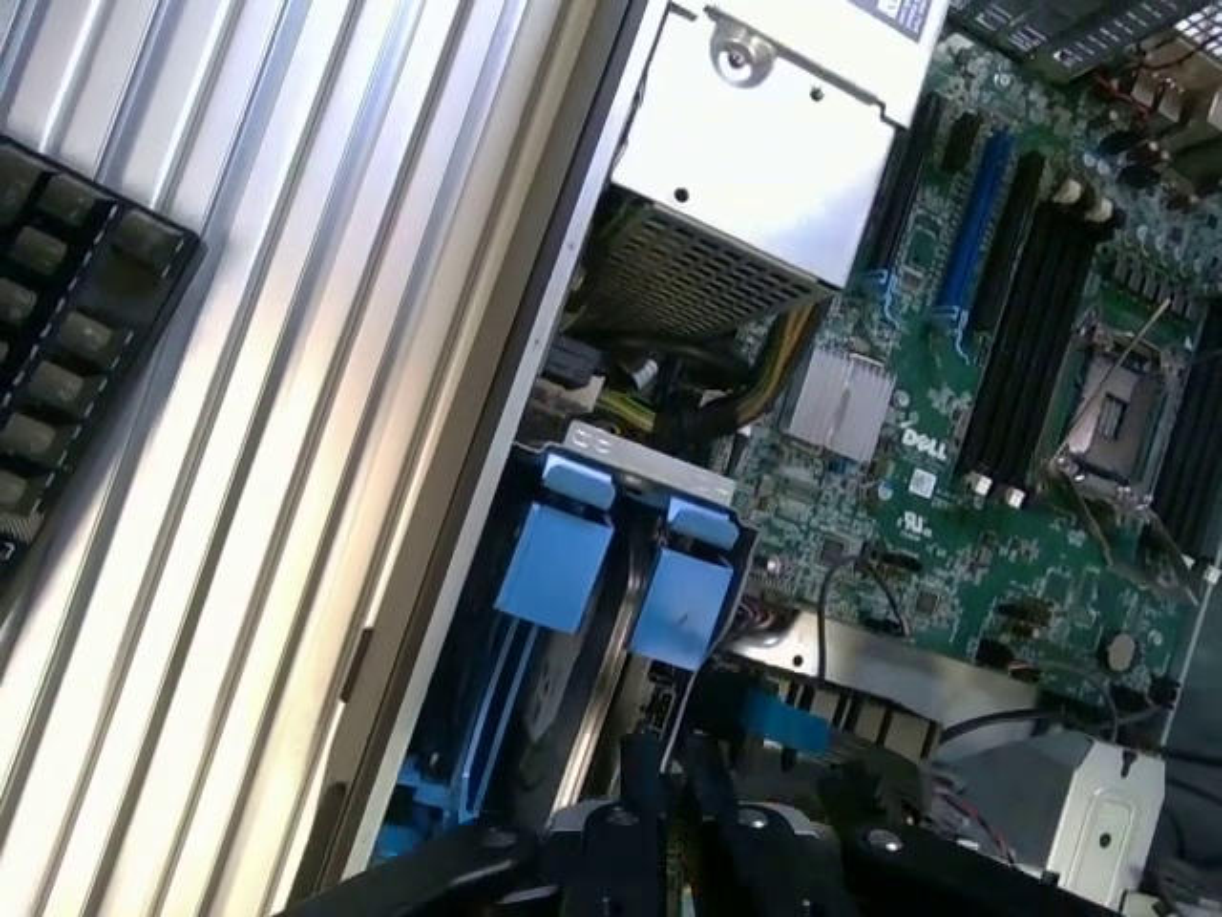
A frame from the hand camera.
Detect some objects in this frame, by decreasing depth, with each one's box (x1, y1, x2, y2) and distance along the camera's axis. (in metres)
1. green motherboard: [735, 36, 1222, 692], 0.377 m
2. silver heat sink: [781, 348, 895, 462], 0.330 m
3. black plastic tray: [0, 136, 202, 588], 0.255 m

